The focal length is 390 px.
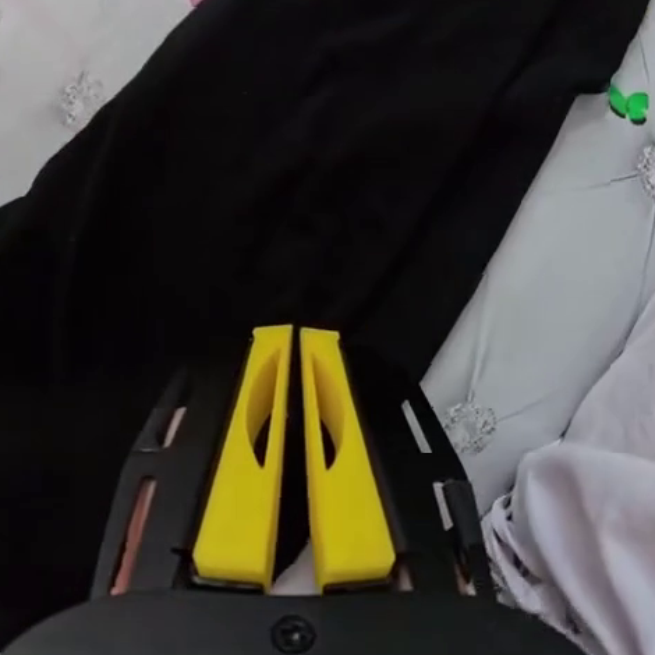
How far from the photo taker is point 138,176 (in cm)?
15.0

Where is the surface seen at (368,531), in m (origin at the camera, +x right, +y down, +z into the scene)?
(0.008, 0.037, 0.066)

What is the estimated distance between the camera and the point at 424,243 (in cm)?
16.0

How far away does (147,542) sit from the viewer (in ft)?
0.195

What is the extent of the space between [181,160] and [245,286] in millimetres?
60

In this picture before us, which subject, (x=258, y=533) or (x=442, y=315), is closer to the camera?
(x=258, y=533)

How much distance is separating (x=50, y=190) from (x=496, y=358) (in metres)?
0.220

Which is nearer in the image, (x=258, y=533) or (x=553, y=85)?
(x=258, y=533)

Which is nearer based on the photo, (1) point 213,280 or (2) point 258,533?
(2) point 258,533

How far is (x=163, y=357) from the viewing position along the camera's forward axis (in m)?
0.164

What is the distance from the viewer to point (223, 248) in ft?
0.515

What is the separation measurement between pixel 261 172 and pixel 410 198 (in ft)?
0.205

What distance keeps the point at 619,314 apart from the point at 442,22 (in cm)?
16.5

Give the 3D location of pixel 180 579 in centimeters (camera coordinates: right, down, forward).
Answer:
(-2.5, 4.3, 5.6)

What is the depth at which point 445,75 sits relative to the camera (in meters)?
0.148

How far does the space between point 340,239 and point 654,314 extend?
0.168 meters

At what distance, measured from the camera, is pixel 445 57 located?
147 millimetres

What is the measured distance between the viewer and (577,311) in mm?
169

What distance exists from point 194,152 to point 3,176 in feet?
0.411

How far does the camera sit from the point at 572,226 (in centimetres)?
16.4

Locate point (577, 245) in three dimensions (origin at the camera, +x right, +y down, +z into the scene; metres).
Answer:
(0.120, -0.039, 0.165)
